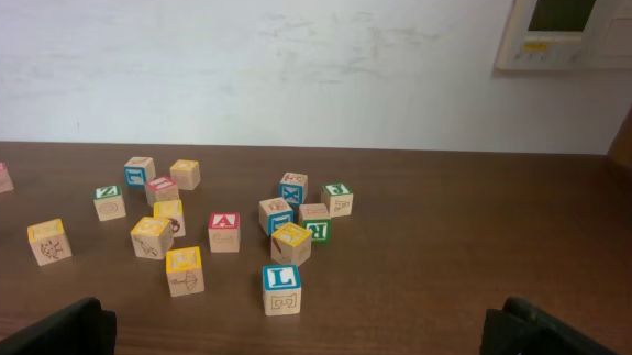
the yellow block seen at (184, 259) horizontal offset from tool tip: 0.087 m left
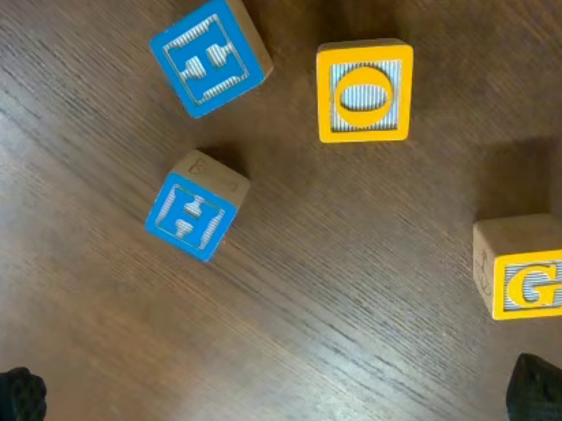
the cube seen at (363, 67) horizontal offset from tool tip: 0.033 m right
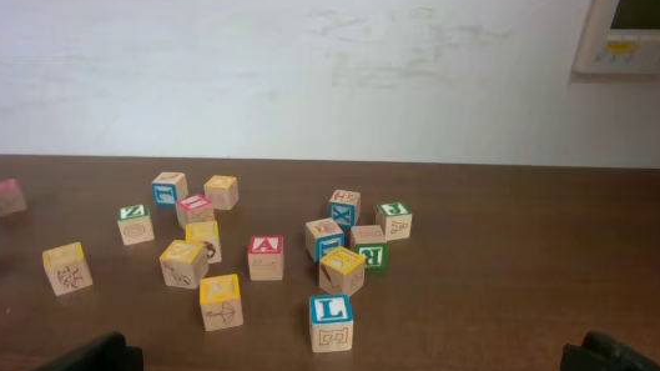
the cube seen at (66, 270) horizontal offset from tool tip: 0.233 m left
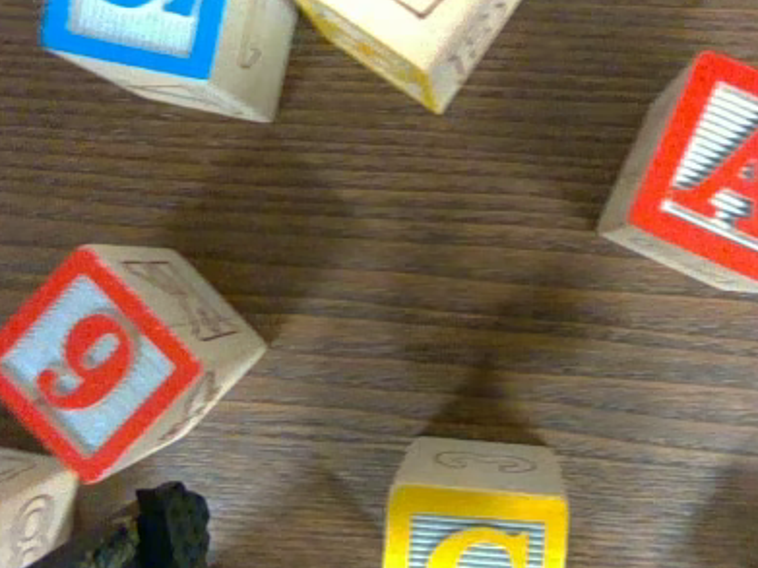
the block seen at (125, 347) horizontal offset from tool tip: 0.057 m left
